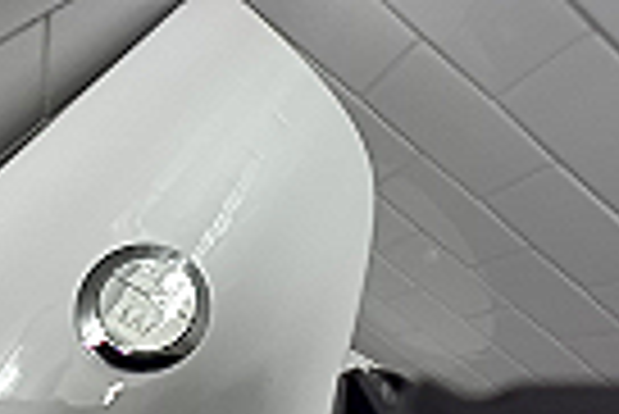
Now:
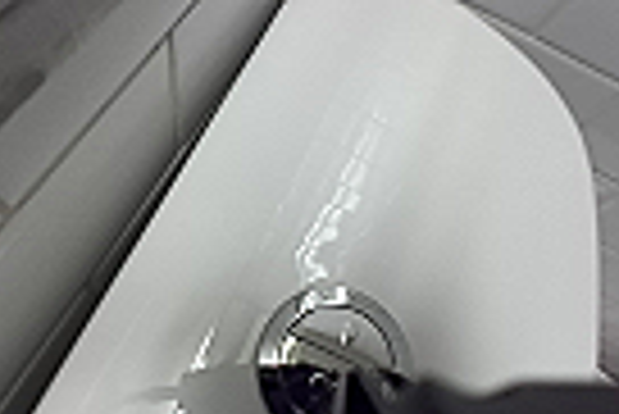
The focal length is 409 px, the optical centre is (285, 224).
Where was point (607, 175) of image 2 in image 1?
[403, 215]
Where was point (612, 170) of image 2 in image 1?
[406, 212]
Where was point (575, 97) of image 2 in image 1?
[384, 150]
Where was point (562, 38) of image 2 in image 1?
[375, 102]
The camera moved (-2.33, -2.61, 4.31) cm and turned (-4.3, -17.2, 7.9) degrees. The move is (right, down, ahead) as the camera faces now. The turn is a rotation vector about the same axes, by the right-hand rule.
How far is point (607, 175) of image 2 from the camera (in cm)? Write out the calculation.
Same point in image 1: (403, 215)
Lens distortion: small
With the camera's turn undone = (403, 215) rotated by (4.3, 17.2, -7.9) degrees = (549, 152)
Disparity in x = 549 − 607 = -58 px
Pixels from centre = 549 − 285 = 264 px
Depth = (focal length × move right − pixels from centre × move ahead) ÷ disparity = (409 × (-2.33) − 264 × 4.31) ÷ (-58) = (-952.97 − 1137.84) ÷ (-58) = -2090.81 ÷ (-58) = 36.0 cm
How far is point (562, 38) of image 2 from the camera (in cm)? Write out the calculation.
Same point in image 1: (375, 102)
Lens distortion: small
With the camera's turn undone = (375, 102) rotated by (4.3, 17.2, -7.9) degrees = (498, 29)
Disparity in x = 498 − 562 = -64 px
Pixels from centre = 498 − 285 = 213 px
Depth = (focal length × move right − pixels from centre × move ahead) ÷ disparity = (409 × (-2.33) − 213 × 4.31) ÷ (-64) = (-952.97 − 918.03) ÷ (-64) = -1871 ÷ (-64) = 29.2 cm
